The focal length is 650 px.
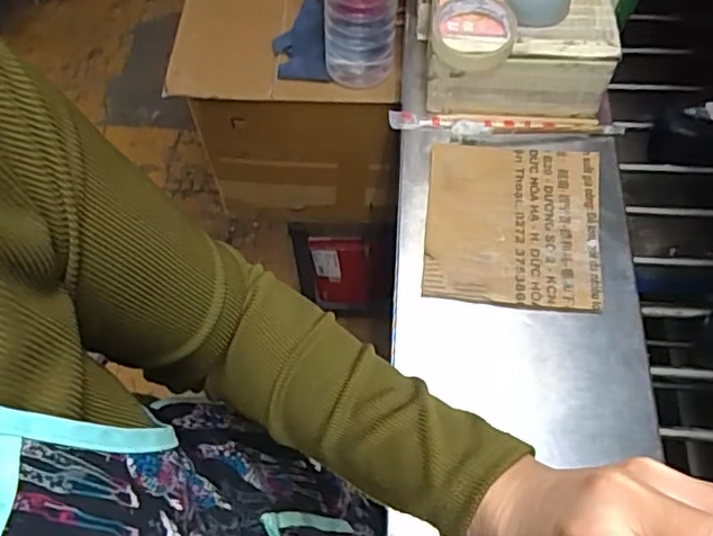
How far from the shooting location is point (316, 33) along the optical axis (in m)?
0.936

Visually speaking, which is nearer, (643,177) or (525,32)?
(525,32)

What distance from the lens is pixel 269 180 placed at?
3.502 ft

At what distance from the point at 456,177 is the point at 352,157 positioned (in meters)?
0.320

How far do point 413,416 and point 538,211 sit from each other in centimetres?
43.5

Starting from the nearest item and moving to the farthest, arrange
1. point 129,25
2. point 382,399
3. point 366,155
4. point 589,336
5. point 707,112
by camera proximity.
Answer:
point 382,399 < point 589,336 < point 707,112 < point 366,155 < point 129,25

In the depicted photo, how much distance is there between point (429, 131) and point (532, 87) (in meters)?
0.123

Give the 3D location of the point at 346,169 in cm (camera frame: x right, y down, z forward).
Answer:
(-1.5, -15.3, 103.0)

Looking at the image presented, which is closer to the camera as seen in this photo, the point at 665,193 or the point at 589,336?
the point at 589,336

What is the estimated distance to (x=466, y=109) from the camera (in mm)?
763

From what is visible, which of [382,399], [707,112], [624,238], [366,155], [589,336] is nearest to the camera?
[382,399]

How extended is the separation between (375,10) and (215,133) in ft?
0.985

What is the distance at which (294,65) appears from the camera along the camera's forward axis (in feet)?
3.071

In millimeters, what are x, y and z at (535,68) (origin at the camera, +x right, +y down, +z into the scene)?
(191, -211, 705)

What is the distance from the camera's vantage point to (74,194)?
0.731ft

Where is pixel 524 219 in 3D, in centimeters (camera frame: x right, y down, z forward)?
(17.5, -5.0, 68.1)

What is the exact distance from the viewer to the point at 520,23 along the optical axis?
2.357 ft

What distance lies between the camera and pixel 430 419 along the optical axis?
303 mm

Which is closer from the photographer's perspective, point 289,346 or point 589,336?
point 289,346

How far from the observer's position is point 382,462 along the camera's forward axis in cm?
30.2

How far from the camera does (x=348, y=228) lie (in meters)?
1.239

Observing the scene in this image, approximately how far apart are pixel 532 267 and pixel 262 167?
1.742 ft

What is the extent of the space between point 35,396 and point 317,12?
84.9 cm
